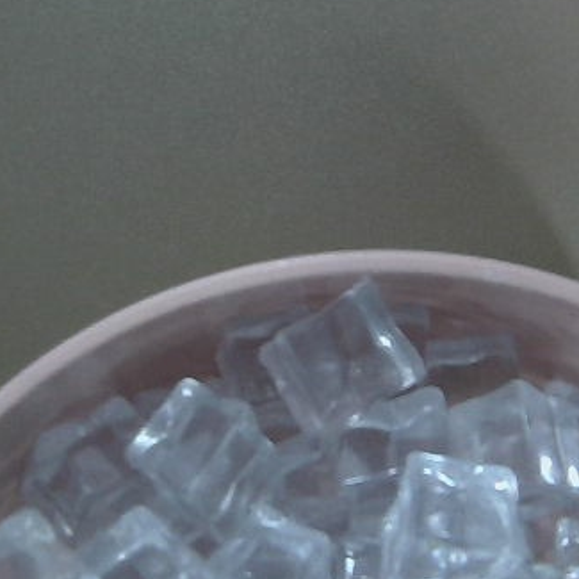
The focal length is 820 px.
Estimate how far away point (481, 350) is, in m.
0.19
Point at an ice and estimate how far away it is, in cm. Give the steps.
Position in the image: (346, 358)
Opposite edges: (282, 397), (396, 327)
Apparent span = sqrt((396 - 282)**2 + (397 - 327)**2) = 134 px
Real span ~ 2.8 cm
Depth = focal length * real span / apparent span = 820 * 2.8 / 134 = 17.1 cm
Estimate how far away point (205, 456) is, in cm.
17.4
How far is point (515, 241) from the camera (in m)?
0.23
